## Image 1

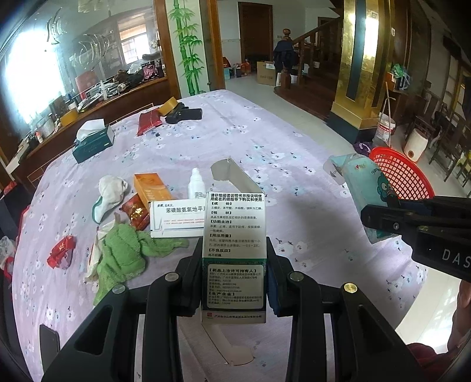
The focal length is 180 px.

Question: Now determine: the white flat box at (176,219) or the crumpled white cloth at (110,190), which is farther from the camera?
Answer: The more distant is the crumpled white cloth.

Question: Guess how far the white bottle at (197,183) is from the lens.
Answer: Maybe 283 millimetres.

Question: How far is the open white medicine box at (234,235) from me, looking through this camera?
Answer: The depth is 94 millimetres.

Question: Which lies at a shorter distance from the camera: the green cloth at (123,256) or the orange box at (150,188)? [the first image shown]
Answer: The green cloth is closer to the camera.

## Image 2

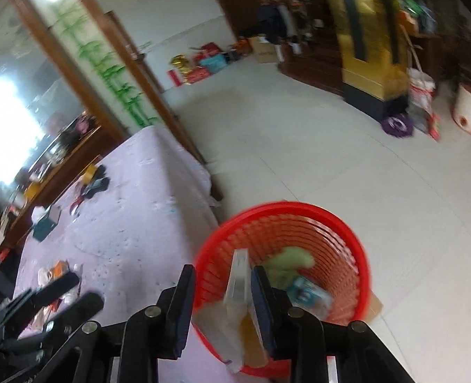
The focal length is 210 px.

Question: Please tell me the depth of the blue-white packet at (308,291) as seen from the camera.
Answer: 290 millimetres.

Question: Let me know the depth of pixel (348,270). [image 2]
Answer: It's roughly 219 millimetres from the lens.

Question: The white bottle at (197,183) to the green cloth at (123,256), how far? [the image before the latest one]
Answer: approx 156 millimetres

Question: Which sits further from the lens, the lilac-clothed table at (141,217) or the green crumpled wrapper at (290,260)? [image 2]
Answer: the lilac-clothed table

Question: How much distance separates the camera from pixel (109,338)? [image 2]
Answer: It's 56 millimetres away.

